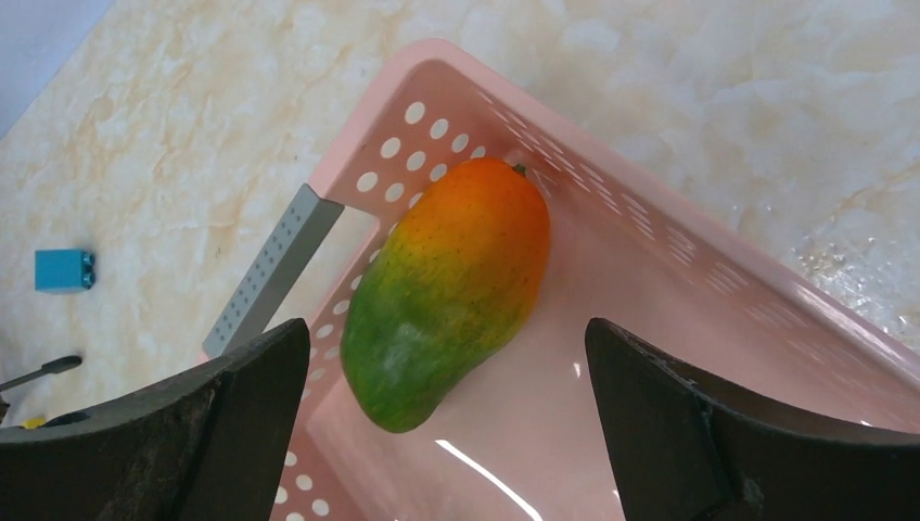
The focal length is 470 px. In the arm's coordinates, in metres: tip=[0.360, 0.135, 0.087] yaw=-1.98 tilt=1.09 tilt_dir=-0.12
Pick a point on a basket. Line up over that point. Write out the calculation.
Basket: at (502, 460)
Going straight down, the gripper lands at: (474, 328)
Gap right in the picture ≈ -0.013 m, after correcting for the viewing angle (in raw pixels, the point is right of the landing spot)
Gap up in the picture ≈ -0.058 m
Picture right, in the arm's axes = (cos(yaw), sin(yaw)) = (cos(-1.98), sin(-1.98)) = (-0.398, -0.917)
Picture up, in the arm's axes = (-sin(yaw), cos(yaw)) = (0.917, -0.398)
Move = gap right × picture right + gap up × picture up = -0.013 × (-0.398, -0.917) + (-0.058) × (0.917, -0.398) = (-0.048, 0.035) m
New position = tip + move = (0.360, 0.135) + (-0.048, 0.035) = (0.312, 0.170) m
Length of the move = √((-0.048)² + 0.035²) = 0.059 m
Lined up before moving (within 0.02 m)? 0.059 ≥ 0.02, so no
